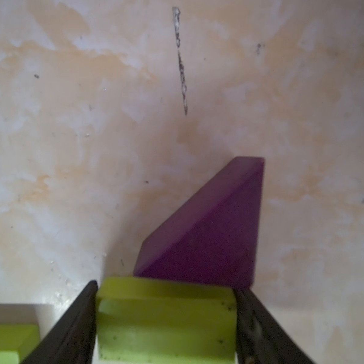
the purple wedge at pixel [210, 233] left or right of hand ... right
